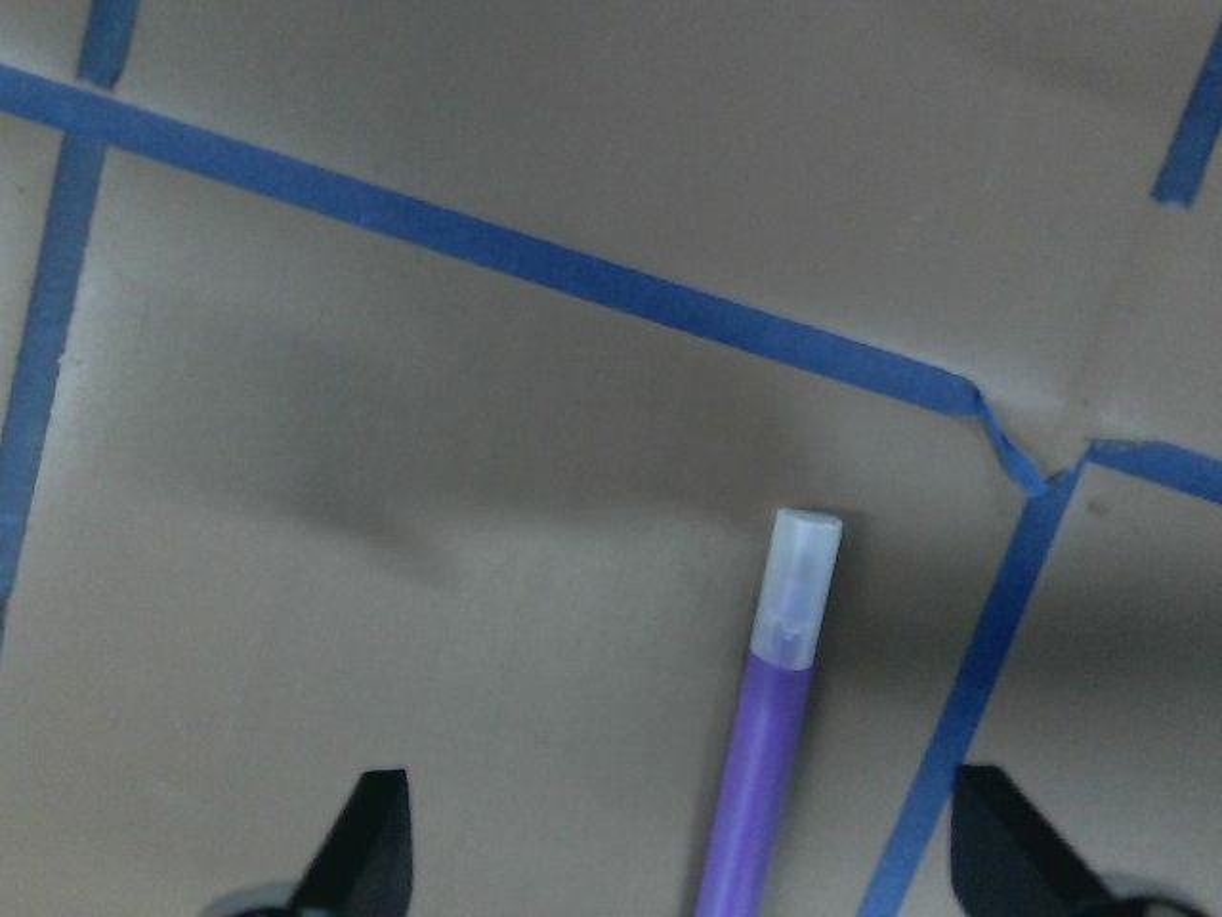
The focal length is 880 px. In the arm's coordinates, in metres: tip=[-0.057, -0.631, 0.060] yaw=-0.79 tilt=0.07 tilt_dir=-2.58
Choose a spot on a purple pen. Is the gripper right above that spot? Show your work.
Purple pen: pixel (804, 539)
Going straight down, the gripper lands at: (669, 651)
Offset right in the image ≈ 0.032 m
Offset up in the image ≈ 0.031 m
Image right, in the arm's axes = (cos(yaw), sin(yaw)) = (cos(-0.79), sin(-0.79)) = (0.704, -0.710)
Image up, in the arm's axes = (-sin(yaw), cos(yaw)) = (0.710, 0.704)
Move = offset right * image right + offset up * image up = 0.032 * (0.704, -0.710) + 0.031 * (0.710, 0.704) = (0.045, -0.001) m
New position = tip + move = (-0.057, -0.631) + (0.045, -0.001) = (-0.012, -0.632) m
Distance to move = sqrt(0.045^2 + (-0.001)^2) = 0.045 m
Lined up (within 0.02 m)? 0.045 >= 0.02, so no
